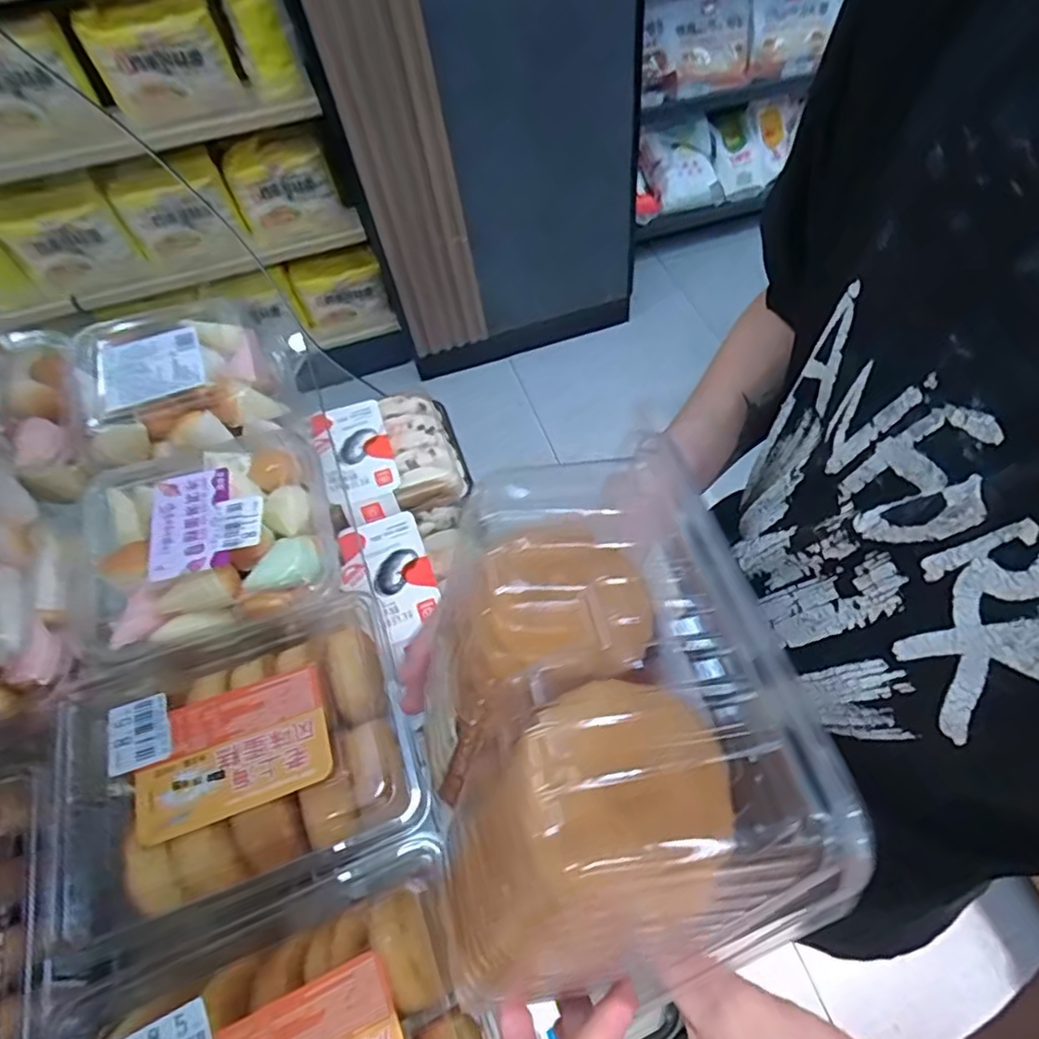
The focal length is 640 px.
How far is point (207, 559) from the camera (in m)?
0.399
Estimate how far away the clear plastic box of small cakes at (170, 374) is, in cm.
49.0
